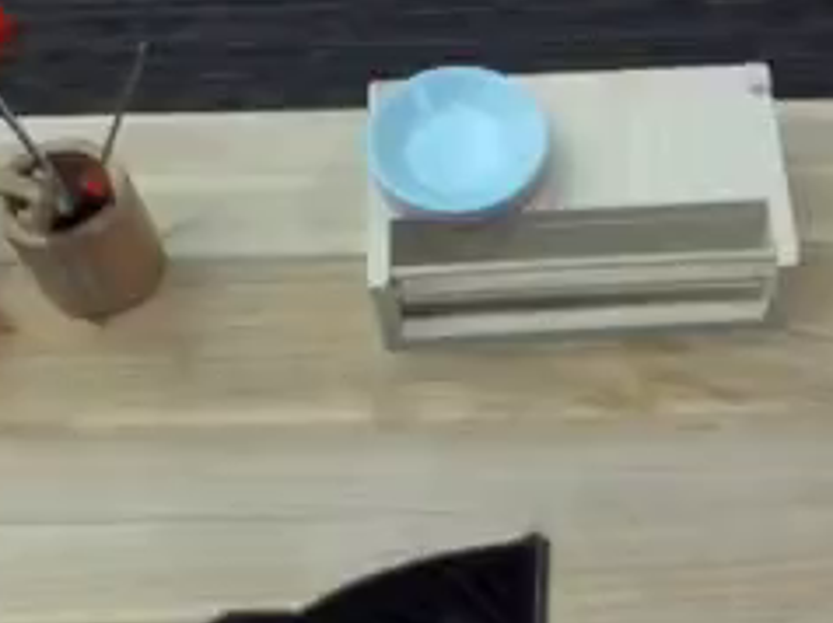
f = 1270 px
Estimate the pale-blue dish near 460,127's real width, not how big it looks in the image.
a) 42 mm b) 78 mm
b
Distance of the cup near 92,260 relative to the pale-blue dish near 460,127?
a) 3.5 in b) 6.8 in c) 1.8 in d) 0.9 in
b
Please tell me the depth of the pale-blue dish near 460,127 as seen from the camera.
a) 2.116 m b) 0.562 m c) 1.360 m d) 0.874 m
b
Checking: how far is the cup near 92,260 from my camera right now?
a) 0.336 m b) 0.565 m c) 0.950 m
b
